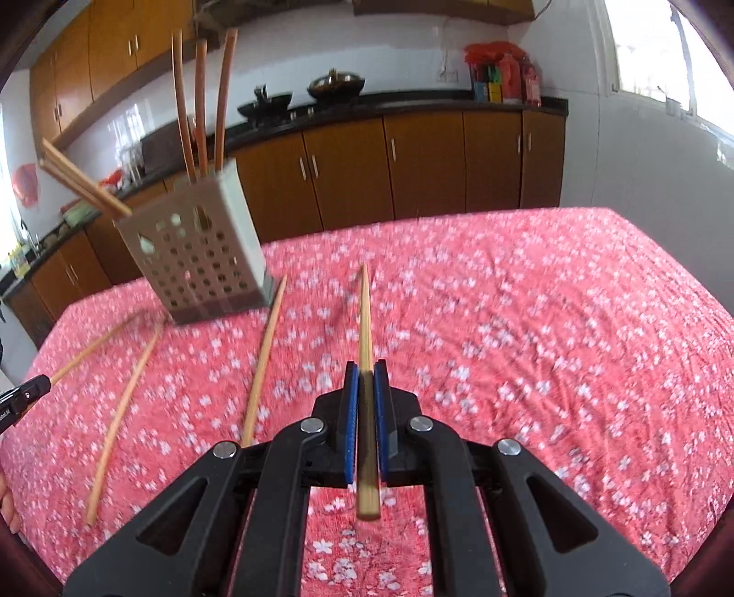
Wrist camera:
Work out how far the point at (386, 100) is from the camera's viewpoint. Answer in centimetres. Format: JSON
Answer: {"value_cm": 147.4}
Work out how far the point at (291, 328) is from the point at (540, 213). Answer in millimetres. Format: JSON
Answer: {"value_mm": 400}
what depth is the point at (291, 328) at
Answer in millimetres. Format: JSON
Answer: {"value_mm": 246}
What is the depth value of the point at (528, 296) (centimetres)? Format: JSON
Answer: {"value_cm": 23.6}
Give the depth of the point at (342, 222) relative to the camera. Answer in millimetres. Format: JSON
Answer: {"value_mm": 1410}
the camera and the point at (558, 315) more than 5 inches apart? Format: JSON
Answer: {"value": true}
